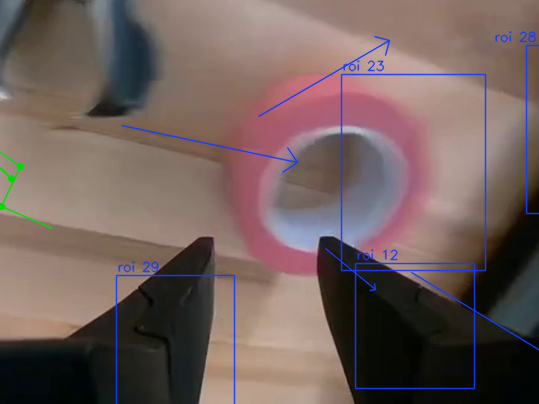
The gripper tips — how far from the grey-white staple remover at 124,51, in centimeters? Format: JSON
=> {"value_cm": 6.4}
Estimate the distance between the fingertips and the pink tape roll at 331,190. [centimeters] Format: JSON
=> {"value_cm": 3.7}
